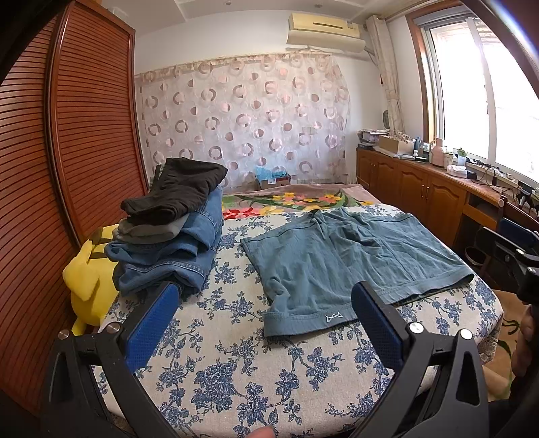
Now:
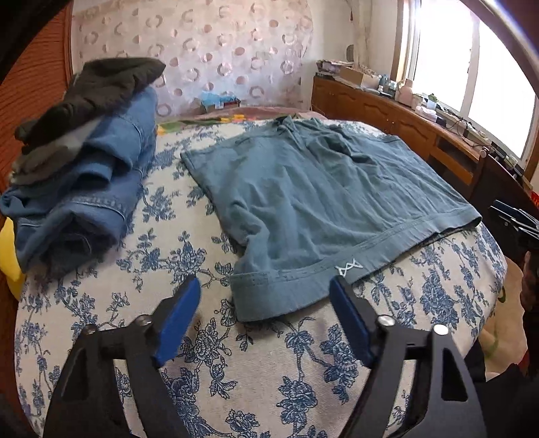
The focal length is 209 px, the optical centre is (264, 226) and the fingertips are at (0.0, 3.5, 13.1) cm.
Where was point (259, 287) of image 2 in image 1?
[277, 320]
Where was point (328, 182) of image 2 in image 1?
[337, 264]
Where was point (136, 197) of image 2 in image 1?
[210, 266]
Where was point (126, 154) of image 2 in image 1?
[207, 240]
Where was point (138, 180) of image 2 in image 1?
[211, 255]
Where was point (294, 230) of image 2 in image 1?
[306, 295]
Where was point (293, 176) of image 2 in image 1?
[314, 260]
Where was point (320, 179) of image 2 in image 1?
[332, 262]
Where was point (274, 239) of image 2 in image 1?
[292, 299]
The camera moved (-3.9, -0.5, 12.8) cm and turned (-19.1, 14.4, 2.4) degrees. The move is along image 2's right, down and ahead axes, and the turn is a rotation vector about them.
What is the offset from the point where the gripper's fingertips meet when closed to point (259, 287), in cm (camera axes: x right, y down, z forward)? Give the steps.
Same point in image 1: (277, 320)
Lens distortion: too large to triangulate
Depth ≈ 12.8 cm
Right of the camera ≈ -0.3 cm
Down from the camera ≈ 3.9 cm
Offset = (right, down, depth) - fingertips = (-0.3, 3.9, 12.8) - (0.0, 3.5, 13.1) = (-0.3, 0.4, -0.3) cm
Between the fingers? yes
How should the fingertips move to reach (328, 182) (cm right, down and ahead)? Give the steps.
Same point in image 1: (337, 264)
Lens distortion: small
Without the rotation = (337, 264) rotated by (19.1, -14.4, -2.4) degrees = (281, 191)
Shift in x = 281 - 328 = -47 px
Pixels from centre = 281 - 264 = 17 px
Depth = (focal length × move right - pixels from centre × move ahead) / shift = (209 × (-3.9) - 17 × 12.8) / (-47) = (-815.1 - 217.6) / (-47) = -1032.7 / (-47) = 22.0 cm
Right of the camera ≈ 7.1 cm
Down from the camera ≈ -4.8 cm
Offset = (right, down, depth) - fingertips = (7.1, -4.8, 22.0) - (0.0, 3.5, 13.1) = (7.1, -8.3, 8.9) cm
Between the fingers? no
